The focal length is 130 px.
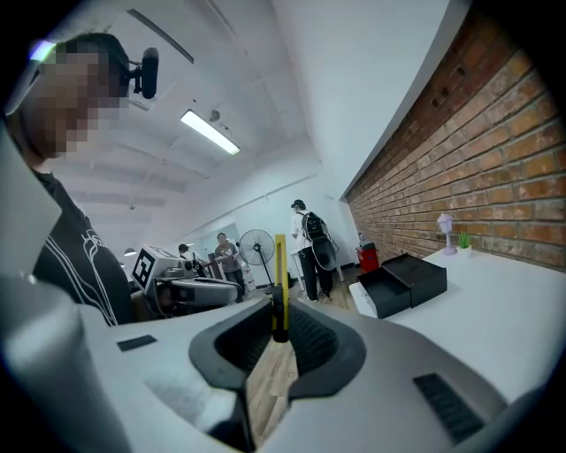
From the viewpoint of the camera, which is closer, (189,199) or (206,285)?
(206,285)

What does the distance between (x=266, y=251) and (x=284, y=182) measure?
5.025 ft

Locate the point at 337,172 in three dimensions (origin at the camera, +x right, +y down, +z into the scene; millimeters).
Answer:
(783, -820, 1772)

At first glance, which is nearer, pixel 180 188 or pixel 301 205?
pixel 301 205

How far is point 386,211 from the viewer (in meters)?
1.061

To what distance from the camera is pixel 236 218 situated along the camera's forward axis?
315.4 centimetres

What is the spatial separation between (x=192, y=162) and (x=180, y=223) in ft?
7.021

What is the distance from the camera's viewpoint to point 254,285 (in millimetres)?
3039

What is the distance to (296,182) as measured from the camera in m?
2.720

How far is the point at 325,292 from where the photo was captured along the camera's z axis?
1.910 metres

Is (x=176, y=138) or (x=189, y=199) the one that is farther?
(x=189, y=199)

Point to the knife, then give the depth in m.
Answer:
[279,281], 0.122 m

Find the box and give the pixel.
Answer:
(404, 279)

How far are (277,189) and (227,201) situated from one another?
1327mm

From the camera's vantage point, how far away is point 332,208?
8.358ft

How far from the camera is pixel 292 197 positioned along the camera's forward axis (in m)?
2.764

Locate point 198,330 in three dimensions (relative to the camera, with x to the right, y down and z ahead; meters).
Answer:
(-0.039, 0.047, 0.046)

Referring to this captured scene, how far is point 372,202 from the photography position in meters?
1.307

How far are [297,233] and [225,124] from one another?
2205 mm
